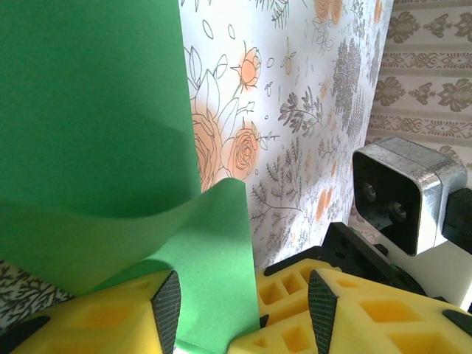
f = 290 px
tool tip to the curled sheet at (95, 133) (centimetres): 6.3
